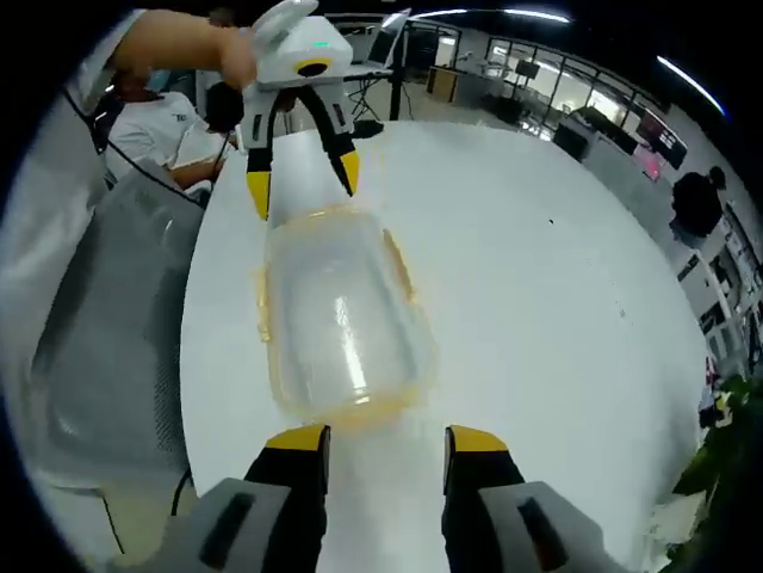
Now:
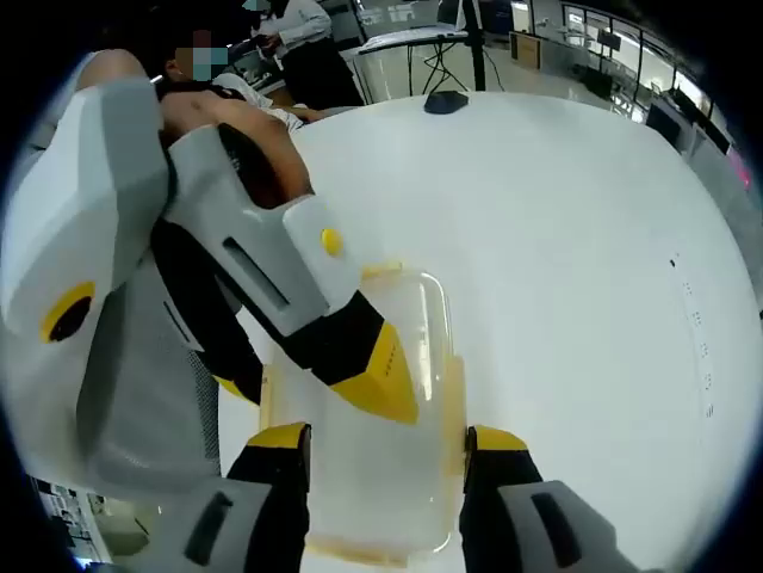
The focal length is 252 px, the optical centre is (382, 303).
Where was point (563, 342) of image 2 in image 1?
[464, 267]
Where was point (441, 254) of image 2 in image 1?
[365, 224]
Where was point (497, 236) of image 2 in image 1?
[404, 212]
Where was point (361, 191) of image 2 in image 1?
[300, 191]
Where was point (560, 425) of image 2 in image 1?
[481, 319]
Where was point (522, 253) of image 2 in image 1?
[424, 220]
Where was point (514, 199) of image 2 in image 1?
[415, 191]
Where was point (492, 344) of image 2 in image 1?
[411, 271]
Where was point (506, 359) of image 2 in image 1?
[423, 280]
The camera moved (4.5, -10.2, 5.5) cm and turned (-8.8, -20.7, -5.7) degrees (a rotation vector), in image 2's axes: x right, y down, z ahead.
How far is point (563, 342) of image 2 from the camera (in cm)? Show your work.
Match in image 1: (464, 267)
Lens distortion: too large to triangulate
Estimated depth ≈ 17.4 cm
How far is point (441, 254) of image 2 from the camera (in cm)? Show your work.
Match in image 1: (365, 224)
Lens distortion: small
With the camera's turn undone = (365, 224) rotated by (8.8, 20.7, 5.7) degrees = (472, 177)
Disparity in y = 177 - 254 = -77 px
Pixels from centre = 177 - 303 = -126 px
Depth = (focal length · move down - pixels from centre · move ahead) / disparity = (252 · (-10.2) - (-126) · 5.5) / (-77) = (-2570.4 - (-693)) / (-77) = -1877.4 / (-77) = 24.4 cm
